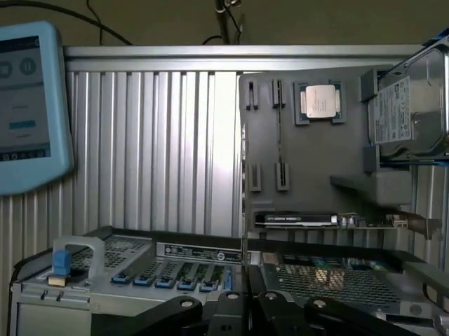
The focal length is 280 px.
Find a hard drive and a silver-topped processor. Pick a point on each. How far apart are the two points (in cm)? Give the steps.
Hard drive: pixel (407, 105), depth: about 26.5 cm
Silver-topped processor: pixel (320, 102), depth: about 34.9 cm
Difference in the image plane: about 6.0 cm
Depth difference = 34.9 - 26.5 = 8.4 cm
Total distance = sqrt(difference in the image plane^2 + depth difference^2) = sqrt(6.0^2 + 8.4^2) = 10.3 cm
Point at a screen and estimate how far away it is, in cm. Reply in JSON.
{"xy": [27, 105], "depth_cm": 36.3}
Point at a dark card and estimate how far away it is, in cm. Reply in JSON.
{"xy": [295, 220], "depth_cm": 29.9}
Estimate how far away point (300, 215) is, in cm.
30.1
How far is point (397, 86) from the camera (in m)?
0.285
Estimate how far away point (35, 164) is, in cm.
36.5
